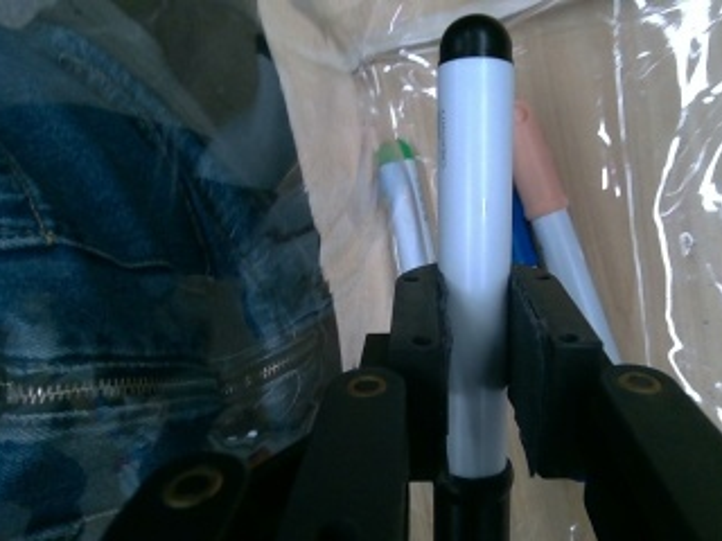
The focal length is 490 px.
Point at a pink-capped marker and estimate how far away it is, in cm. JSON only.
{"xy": [538, 185], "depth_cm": 19.1}
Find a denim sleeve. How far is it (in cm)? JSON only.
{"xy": [147, 343], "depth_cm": 19.0}
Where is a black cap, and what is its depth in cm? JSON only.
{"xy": [474, 39], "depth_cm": 9.4}
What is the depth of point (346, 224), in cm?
21.1
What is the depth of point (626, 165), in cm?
19.6
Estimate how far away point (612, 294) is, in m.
0.201
